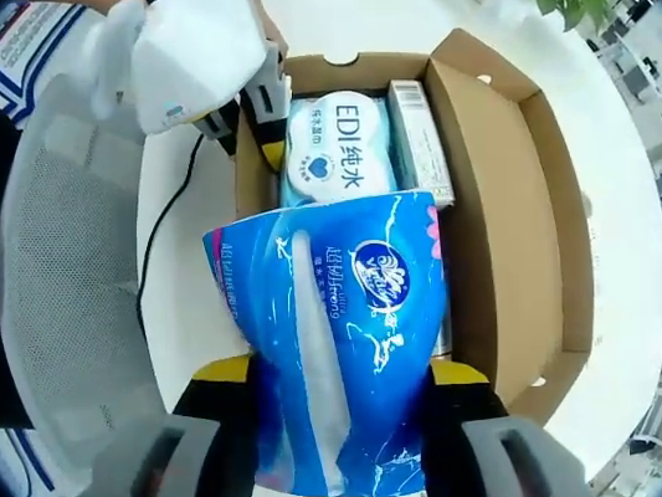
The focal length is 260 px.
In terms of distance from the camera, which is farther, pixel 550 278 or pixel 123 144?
pixel 123 144

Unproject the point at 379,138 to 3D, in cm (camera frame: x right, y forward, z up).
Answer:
(3.7, 18.4, 8.3)

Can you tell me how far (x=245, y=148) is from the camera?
0.169 meters

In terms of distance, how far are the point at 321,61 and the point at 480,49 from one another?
0.140m

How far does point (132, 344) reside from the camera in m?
0.216

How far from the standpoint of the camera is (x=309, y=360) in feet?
0.265

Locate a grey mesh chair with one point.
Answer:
[65,250]

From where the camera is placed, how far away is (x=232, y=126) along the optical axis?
174 mm

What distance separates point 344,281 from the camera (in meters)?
0.080

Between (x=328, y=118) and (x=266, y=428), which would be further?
(x=328, y=118)

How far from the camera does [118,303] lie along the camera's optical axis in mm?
219

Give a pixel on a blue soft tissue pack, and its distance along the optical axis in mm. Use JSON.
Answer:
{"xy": [343, 312], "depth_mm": 80}

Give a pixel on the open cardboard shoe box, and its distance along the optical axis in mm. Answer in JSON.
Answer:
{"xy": [498, 175], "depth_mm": 161}

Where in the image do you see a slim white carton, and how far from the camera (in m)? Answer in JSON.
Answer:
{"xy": [417, 126], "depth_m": 0.180}

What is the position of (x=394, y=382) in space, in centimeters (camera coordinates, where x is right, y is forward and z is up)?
(2.2, 8.0, -4.6)

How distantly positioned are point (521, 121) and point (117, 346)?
0.516m

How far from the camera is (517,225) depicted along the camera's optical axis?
161 millimetres

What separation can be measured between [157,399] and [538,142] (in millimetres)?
512

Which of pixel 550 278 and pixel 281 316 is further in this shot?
pixel 550 278

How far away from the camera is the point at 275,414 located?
8.4 centimetres

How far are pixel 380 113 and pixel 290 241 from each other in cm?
16.2
